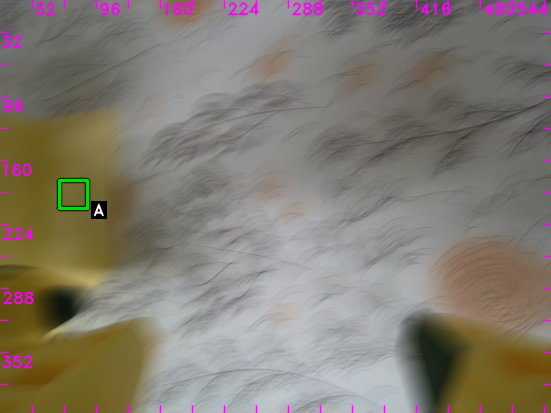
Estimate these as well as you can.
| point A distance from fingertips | 23cm |
